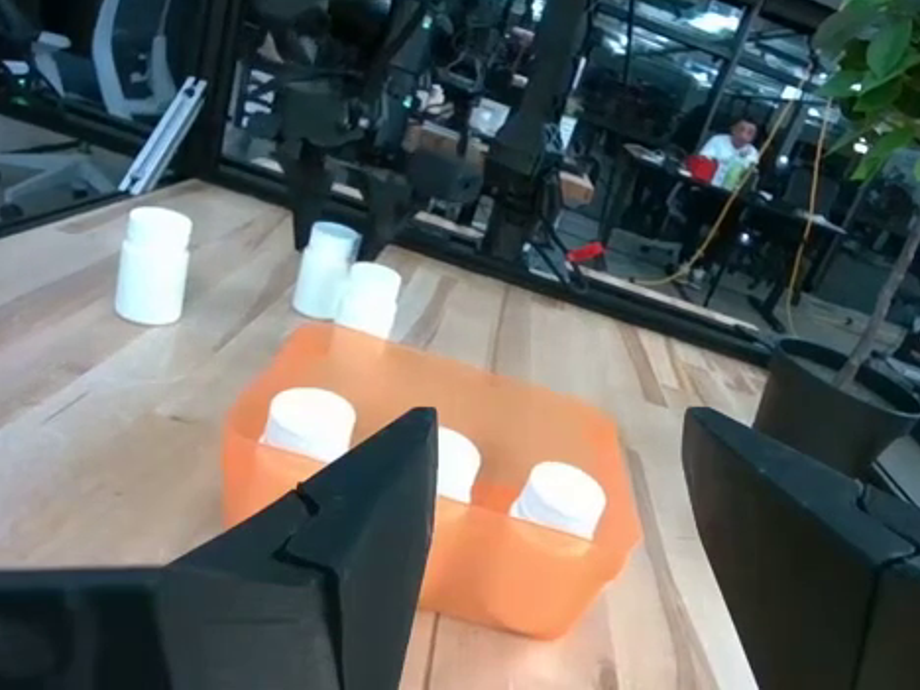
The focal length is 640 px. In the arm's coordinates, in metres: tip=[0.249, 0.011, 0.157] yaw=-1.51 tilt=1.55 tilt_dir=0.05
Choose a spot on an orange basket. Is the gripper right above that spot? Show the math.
Orange basket: pixel (516, 575)
Going straight down, the gripper lands: below the image
Error right in the image: about 0.031 m
Error up in the image: about 0.125 m
Image right, in the arm's axes = (cos(yaw), sin(yaw)) = (cos(-1.51), sin(-1.51)) = (0.061, -0.998)
Image up, in the arm's axes = (-sin(yaw), cos(yaw)) = (0.998, 0.061)
Move = error right * image right + error up * image up = 0.031 * (0.061, -0.998) + 0.125 * (0.998, 0.061) = (0.127, -0.023) m
Goal = tip + move = (0.249, 0.011) + (0.127, -0.023) = (0.376, -0.012) m
Distance to move = sqrt(0.127^2 + (-0.023)^2) = 0.129 m
Lined up (within 0.02 m)? 0.129 >= 0.02, so no
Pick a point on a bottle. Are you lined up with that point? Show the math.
Bottle: pixel (158, 227)
Going straight down, the gripper lands: below the image
Error right in the image: about -0.219 m
Error up in the image: about 0.304 m
Image right, in the arm's axes = (cos(yaw), sin(yaw)) = (cos(-1.51), sin(-1.51)) = (0.061, -0.998)
Image up, in the arm's axes = (-sin(yaw), cos(yaw)) = (0.998, 0.061)
Move = error right * image right + error up * image up = -0.219 * (0.061, -0.998) + 0.304 * (0.998, 0.061) = (0.290, 0.237) m
Goal = tip + move = (0.249, 0.011) + (0.290, 0.237) = (0.539, 0.248) m
Distance to move = sqrt(0.290^2 + 0.237^2) = 0.375 m
Lined up (within 0.02 m)? 0.375 >= 0.02, so no
